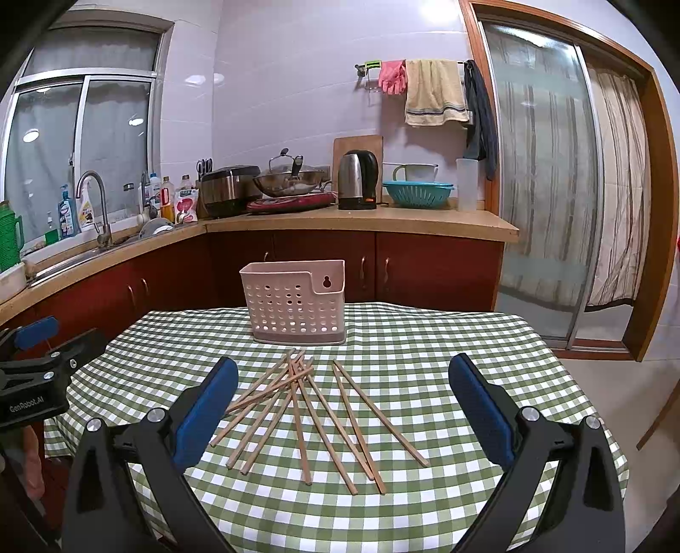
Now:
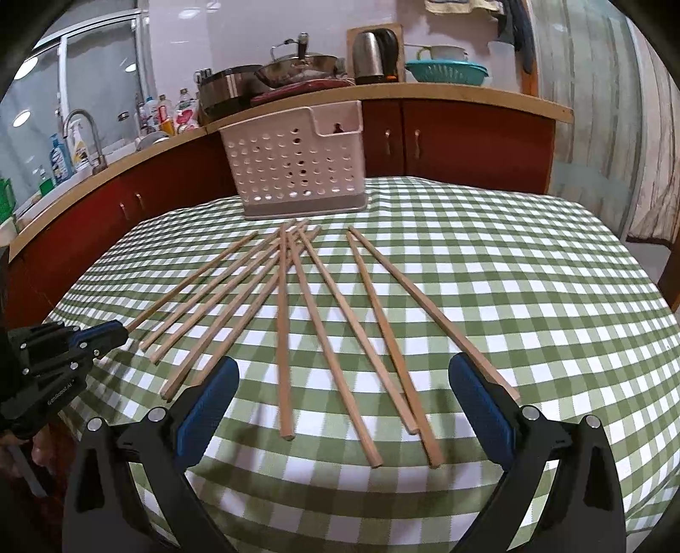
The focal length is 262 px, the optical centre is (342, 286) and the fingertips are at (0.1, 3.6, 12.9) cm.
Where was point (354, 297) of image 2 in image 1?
[338, 411]
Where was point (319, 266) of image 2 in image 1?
[317, 391]
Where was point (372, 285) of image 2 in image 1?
[349, 404]
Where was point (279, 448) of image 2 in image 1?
[299, 511]
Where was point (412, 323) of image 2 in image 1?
[371, 427]
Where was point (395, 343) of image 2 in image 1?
[362, 438]
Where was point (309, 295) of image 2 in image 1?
[312, 409]
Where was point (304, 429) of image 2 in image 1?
[313, 501]
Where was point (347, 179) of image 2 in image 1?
[332, 323]
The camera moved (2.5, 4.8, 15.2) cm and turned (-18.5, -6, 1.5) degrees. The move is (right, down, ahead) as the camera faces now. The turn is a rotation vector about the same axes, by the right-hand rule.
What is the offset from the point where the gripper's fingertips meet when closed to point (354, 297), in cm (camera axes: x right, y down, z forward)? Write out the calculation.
In image 1: (338, 411)
Lens distortion: too large to triangulate
Depth ≈ 20.6 cm
Right of the camera = (x - centre x) · depth / focal length = (354 - 342) · 20.6 / 262 = 0.9 cm
Down from the camera = (y - centre y) · depth / focal length = (297 - 286) · 20.6 / 262 = 0.9 cm
Offset = (right, down, depth) - fingertips = (0.9, 0.9, 20.6) - (0.1, 3.6, 12.9) = (0.8, -2.7, 7.7) cm
Between the fingers? no
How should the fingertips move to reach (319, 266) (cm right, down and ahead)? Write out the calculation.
In image 1: (317, 391)
Lens distortion: too large to triangulate
Depth ≈ 23.0 cm
Right of the camera = (x - centre x) · depth / focal length = (319 - 342) · 23.0 / 262 = -2.0 cm
Down from the camera = (y - centre y) · depth / focal length = (266 - 286) · 23.0 / 262 = -1.8 cm
Offset = (right, down, depth) - fingertips = (-2.0, -1.8, 23.0) - (0.1, 3.6, 12.9) = (-2.1, -5.4, 10.1) cm
Between the fingers? no
